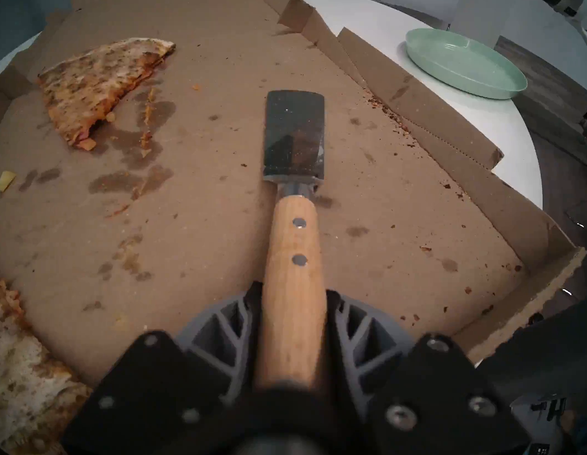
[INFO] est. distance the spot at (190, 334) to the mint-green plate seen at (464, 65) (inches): 18.6
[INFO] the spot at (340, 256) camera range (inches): 6.4
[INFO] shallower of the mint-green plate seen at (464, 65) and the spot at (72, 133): spot at (72, 133)
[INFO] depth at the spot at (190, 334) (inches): 3.3
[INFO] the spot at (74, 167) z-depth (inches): 7.6
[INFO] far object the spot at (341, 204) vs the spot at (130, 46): spot at (130, 46)
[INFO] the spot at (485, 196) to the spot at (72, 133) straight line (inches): 13.3
